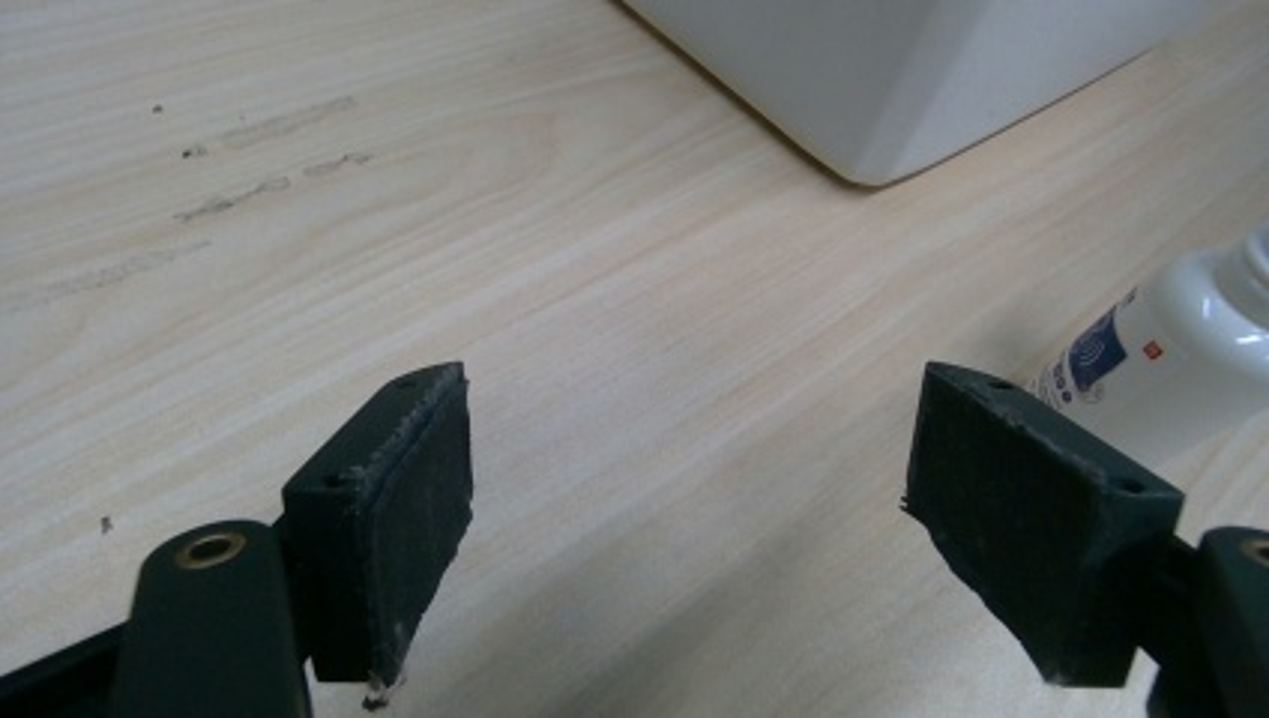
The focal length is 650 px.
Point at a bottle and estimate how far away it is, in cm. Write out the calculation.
Position in the image: (1183, 351)
Edge pixels: (1138, 286), (1220, 429)
Span in the image = sqrt((1220 - 1138)^2 + (429 - 286)^2) = 165 px
Actual span: about 3.1 cm
Distance from the camera = focal length * actual span / span in the image = 650 * 3.1 / 165 = 12.2 cm
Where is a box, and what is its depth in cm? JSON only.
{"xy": [899, 76], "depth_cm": 16.5}
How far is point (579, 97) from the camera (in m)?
0.21
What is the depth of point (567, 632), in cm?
12.4
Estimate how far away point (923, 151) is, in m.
0.19
